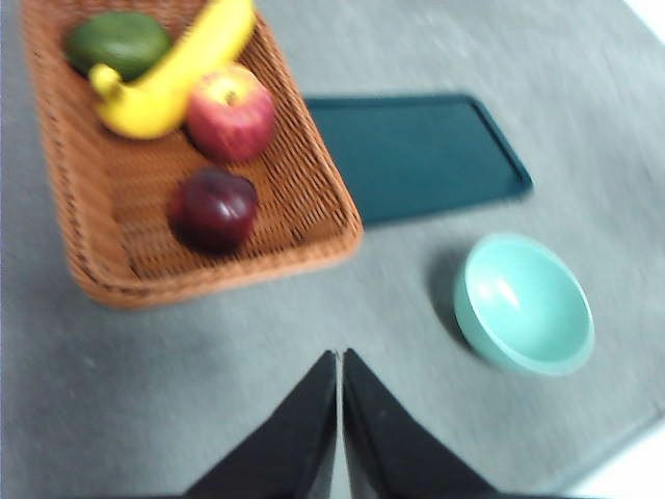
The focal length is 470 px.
Tell me which way, left or right, the TCP should go for the yellow banana at x=171, y=71.
1: right 2: left
2: left
Which is the shorter reach from the fingertips, the plum at x=214, y=208 or the mint-green bowl at x=525, y=304?
1: the mint-green bowl 2: the plum
2: the plum
Compute the x-y correction (gripper frame, no approach) needed to point the gripper at the green fruit at x=117, y=43.
1: left 17.5 centimetres / down 9.3 centimetres 2: right 17.5 centimetres / up 9.3 centimetres 3: right 17.5 centimetres / down 9.3 centimetres 4: left 17.5 centimetres / up 9.3 centimetres
4: left 17.5 centimetres / up 9.3 centimetres
Forward gap along the gripper's axis between gripper tips and the flat dark tray at x=416, y=154?
1: 62.6 centimetres 2: 27.0 centimetres 3: 41.2 centimetres
3: 41.2 centimetres
